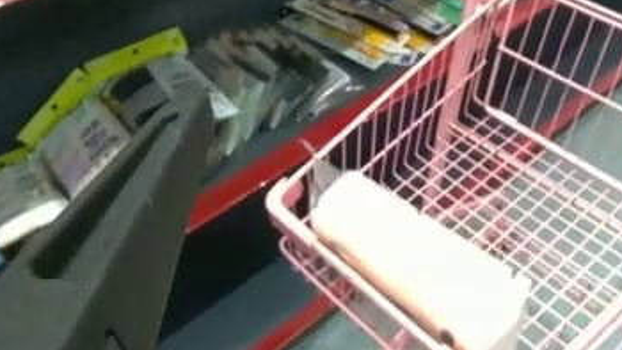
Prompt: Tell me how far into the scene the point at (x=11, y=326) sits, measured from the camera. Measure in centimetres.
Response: Roughly 7.7 centimetres.

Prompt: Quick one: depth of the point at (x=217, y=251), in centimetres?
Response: It's 115.6 centimetres away.

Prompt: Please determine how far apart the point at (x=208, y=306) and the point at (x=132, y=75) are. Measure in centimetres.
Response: Approximately 51.0 centimetres.

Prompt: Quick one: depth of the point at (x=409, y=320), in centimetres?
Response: 49.3 centimetres from the camera.

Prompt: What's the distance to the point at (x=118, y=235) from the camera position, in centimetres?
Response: Looks like 9.1 centimetres.

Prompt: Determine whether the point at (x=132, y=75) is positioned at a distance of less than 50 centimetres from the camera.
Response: No

